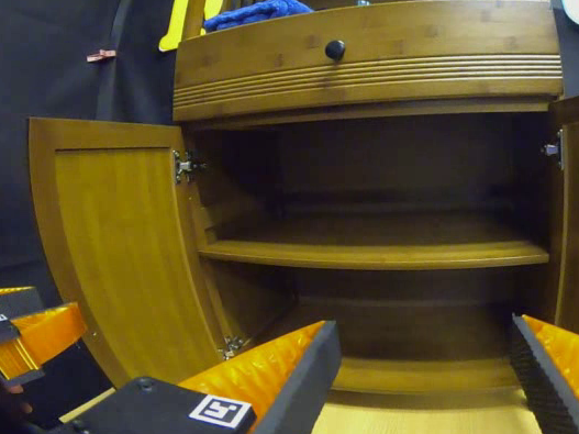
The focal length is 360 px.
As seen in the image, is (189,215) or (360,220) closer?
(189,215)

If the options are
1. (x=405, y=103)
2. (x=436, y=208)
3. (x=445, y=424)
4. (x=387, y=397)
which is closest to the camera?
(x=405, y=103)

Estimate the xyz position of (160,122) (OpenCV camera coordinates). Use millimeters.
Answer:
(-410, -294, 993)

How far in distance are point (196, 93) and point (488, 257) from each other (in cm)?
49.4

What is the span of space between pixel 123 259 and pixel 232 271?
289mm

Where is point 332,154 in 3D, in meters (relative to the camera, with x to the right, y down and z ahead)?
(0.101, -0.169, 0.827)

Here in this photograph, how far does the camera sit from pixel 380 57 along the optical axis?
1.251 feet

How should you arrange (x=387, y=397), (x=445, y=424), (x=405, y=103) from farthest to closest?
(x=387, y=397) > (x=445, y=424) > (x=405, y=103)

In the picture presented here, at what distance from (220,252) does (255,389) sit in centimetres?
46.7

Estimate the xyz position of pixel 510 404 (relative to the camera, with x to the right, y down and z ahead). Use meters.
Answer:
(0.352, 0.423, 0.476)

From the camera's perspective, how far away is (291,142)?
0.856 m

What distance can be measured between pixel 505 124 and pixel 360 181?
0.379 metres

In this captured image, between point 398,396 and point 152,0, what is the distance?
1.395 metres

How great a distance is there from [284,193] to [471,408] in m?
0.692

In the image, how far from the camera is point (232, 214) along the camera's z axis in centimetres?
68.1

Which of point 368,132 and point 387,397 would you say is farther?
point 368,132

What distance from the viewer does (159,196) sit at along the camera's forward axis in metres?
0.481

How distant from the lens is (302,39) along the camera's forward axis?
1.365 feet

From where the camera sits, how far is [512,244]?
43.4cm

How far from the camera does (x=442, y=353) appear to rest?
60.8 cm

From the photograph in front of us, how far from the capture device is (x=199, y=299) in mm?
564

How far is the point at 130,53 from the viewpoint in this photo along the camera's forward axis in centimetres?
96.4
